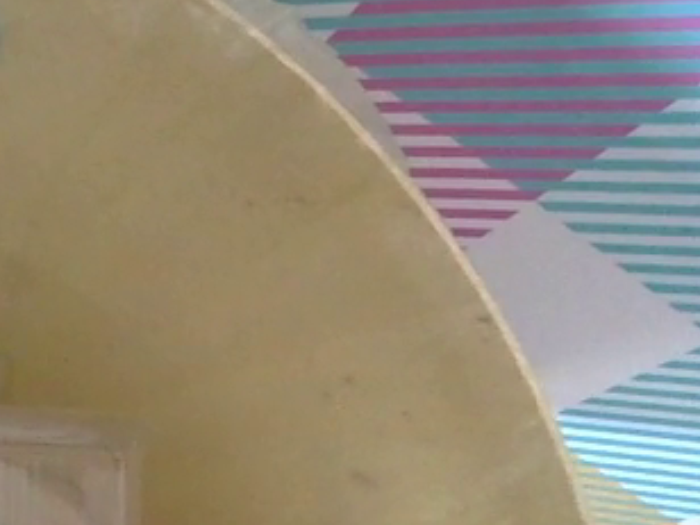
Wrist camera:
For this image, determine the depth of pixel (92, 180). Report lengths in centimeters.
21.3
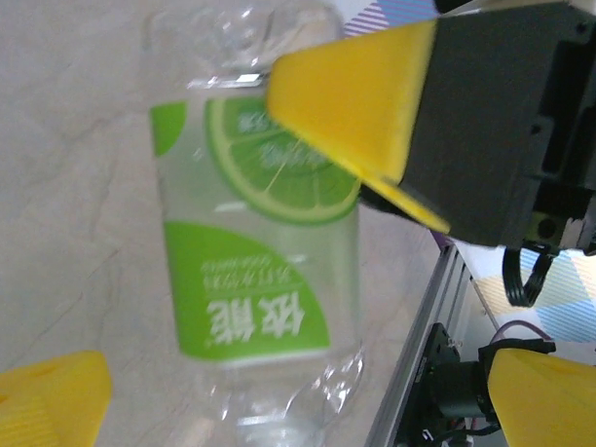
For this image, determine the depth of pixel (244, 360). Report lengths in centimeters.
10.7
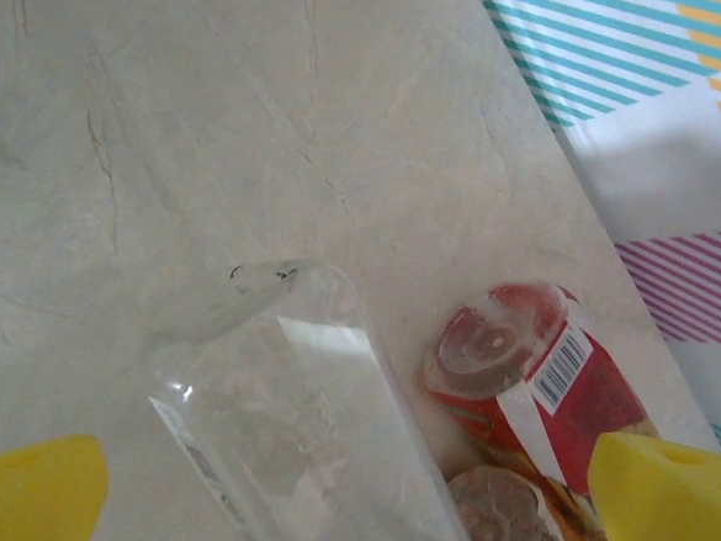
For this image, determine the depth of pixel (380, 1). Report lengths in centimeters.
23.6
